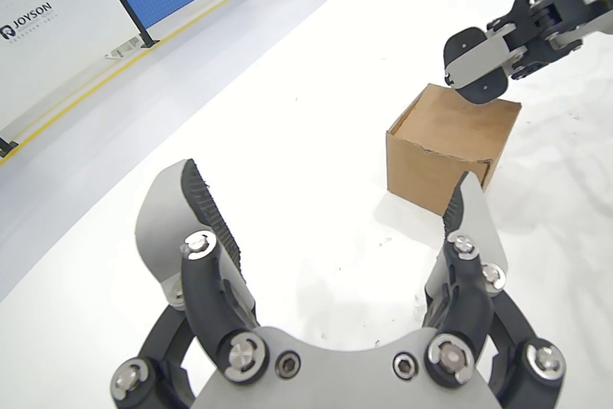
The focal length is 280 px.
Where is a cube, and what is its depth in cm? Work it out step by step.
Position in the image: (451, 147)
Edges: (393, 123), (496, 166)
Size in pixels = √((496 − 393)² + (166 − 123)²) = 112 px
True size ≈ 8.7 cm
Distance = focal length × true size / size in pixels = 280 × 8.7 / 112 = 21.8 cm
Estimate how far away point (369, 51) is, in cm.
47.3
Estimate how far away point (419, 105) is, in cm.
24.8
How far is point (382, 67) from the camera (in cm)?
43.5
